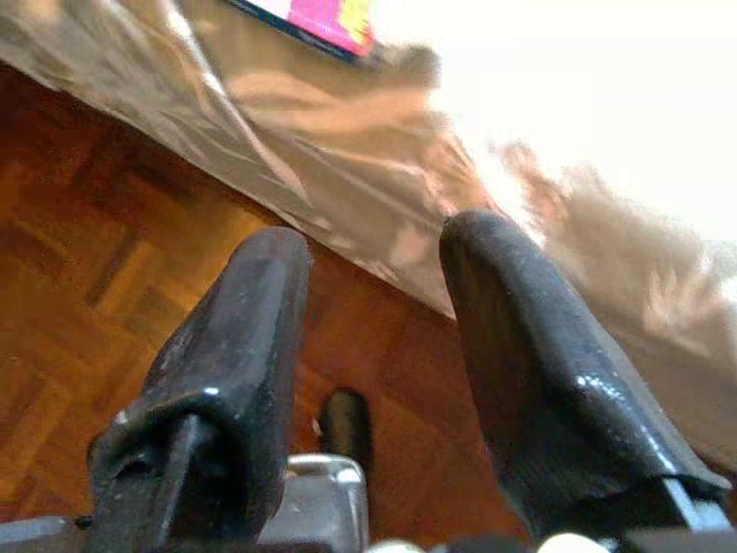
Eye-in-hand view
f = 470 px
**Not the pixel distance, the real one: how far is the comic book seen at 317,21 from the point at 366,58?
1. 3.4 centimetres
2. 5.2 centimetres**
1. 3.4 centimetres

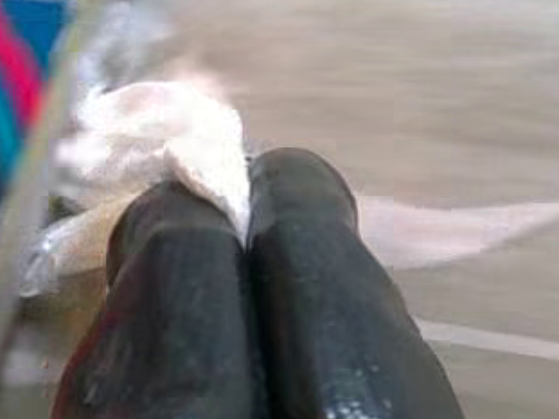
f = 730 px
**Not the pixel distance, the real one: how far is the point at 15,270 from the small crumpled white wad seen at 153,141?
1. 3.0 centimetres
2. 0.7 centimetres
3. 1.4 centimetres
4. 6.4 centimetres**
1. 3.0 centimetres

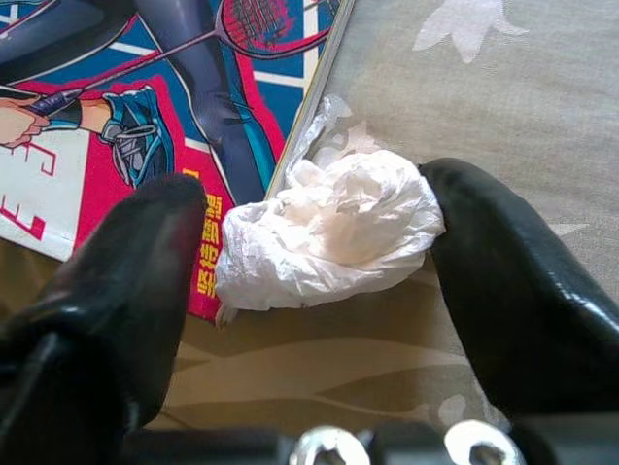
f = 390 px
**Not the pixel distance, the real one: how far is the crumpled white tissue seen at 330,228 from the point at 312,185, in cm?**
1.8 centimetres.

